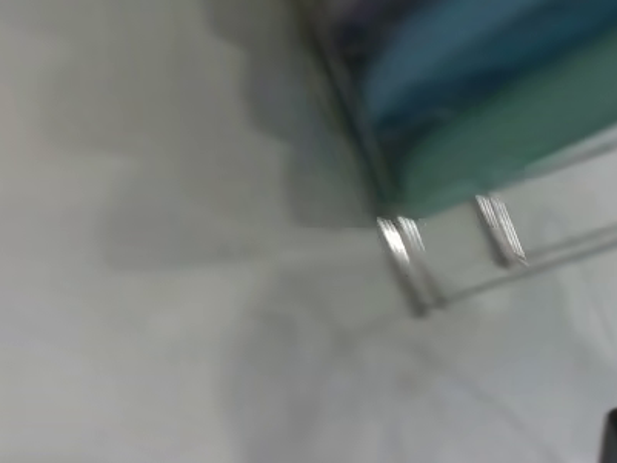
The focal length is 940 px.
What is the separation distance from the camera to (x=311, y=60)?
40.3 cm

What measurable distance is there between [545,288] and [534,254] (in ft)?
0.065

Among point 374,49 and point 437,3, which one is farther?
point 374,49

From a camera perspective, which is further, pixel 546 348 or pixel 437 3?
pixel 546 348

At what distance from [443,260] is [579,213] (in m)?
0.181

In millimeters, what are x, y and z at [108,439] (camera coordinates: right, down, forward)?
(-56, 59, 270)

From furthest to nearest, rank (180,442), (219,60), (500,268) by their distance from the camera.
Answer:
(500,268) → (219,60) → (180,442)

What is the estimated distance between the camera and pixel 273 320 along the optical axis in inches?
13.21

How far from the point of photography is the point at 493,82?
0.358m

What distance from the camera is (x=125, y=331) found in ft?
0.937

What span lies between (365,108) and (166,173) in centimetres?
10.0

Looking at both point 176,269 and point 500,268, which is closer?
point 176,269

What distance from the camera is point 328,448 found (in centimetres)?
33.7

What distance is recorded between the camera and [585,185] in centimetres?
60.2

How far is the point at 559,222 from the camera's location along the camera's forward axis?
0.554 meters

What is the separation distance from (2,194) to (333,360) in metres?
0.139

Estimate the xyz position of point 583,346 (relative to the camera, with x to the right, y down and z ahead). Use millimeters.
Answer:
(158, 66, 530)

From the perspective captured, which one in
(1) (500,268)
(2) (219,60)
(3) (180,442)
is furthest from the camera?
(1) (500,268)

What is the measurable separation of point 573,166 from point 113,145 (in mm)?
372

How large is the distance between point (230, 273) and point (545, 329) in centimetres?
23.5

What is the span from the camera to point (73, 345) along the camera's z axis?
10.66 inches

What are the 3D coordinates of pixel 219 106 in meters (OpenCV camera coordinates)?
(-0.032, -0.045, 0.349)

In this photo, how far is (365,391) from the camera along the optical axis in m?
0.363
